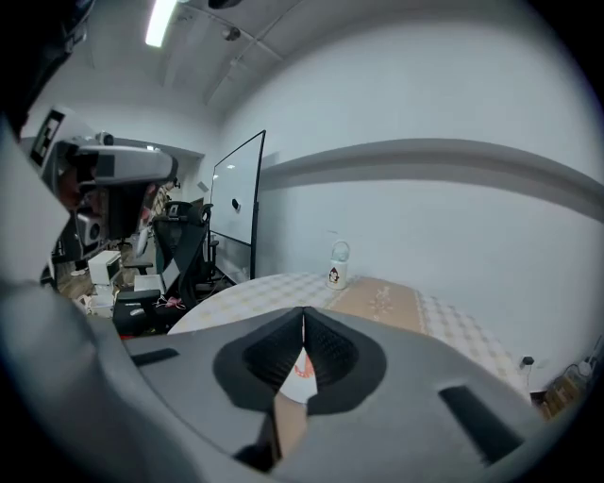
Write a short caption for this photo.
A wide-angle view over a gripper toward a table with a checked cloth in a white-walled room.
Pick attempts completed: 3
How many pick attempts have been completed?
3 attempts
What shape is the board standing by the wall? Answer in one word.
Rectangular
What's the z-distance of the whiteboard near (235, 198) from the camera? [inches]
Roughly 45.8 inches.
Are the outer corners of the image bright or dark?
Dark
